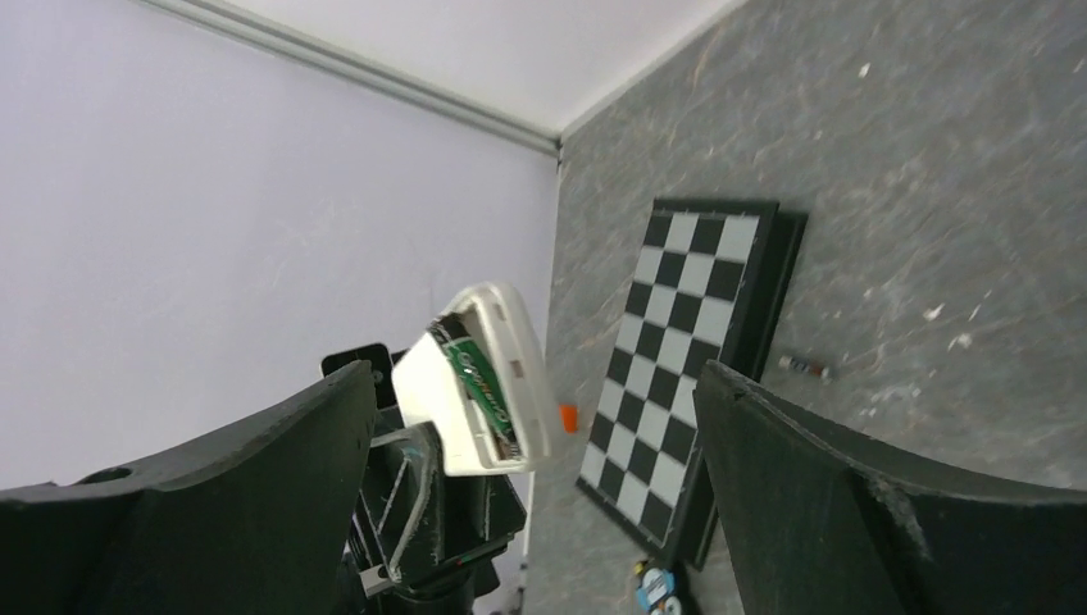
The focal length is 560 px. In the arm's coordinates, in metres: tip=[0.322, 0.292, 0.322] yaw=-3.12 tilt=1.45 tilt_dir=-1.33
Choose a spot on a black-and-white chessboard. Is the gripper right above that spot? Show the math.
Black-and-white chessboard: pixel (685, 327)
Going straight down, the gripper lands at: (534, 371)
Offset right in the picture ≈ -0.204 m (measured parallel to the ground, though from here the point appears right of the landing spot)
Offset up in the picture ≈ 0.144 m
Picture right, in the arm's axes = (cos(yaw), sin(yaw)) = (cos(-3.12), sin(-3.12)) = (-1.000, -0.022)
Picture up, in the arm's axes = (-sin(yaw), cos(yaw)) = (0.022, -1.000)
Move = offset right × picture right + offset up × picture up = -0.204 × (-1.000, -0.022) + 0.144 × (0.022, -1.000) = (0.207, -0.140) m
Target = tip + move = (0.322, 0.292) + (0.207, -0.140) = (0.529, 0.152) m
Distance to move = √(0.207² + (-0.140)²) = 0.250 m
Lined up (within 0.02 m)? 0.250 ≥ 0.02, so no
